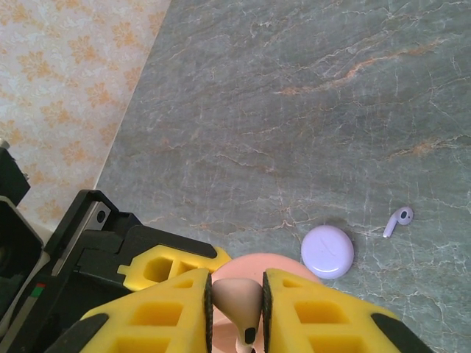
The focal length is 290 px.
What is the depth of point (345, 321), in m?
0.064
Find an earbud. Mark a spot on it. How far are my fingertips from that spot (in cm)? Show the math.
Where the fingertips would meet: at (239, 282), depth ≈ 9.3 cm
Earbud: at (402, 216), depth ≈ 24.2 cm
Ahead = object depth - fingertip depth = 24.2 - 9.3 = 14.9 cm
Right of the fingertips ≈ 13.9 cm
Down from the fingertips ≈ 0.1 cm
Total distance = sqrt(ahead^2 + right^2 + down^2) = sqrt(14.9^2 + 13.9^2 + 0.1^2) = 20.4 cm
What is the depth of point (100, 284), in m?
0.119
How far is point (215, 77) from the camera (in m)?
0.452
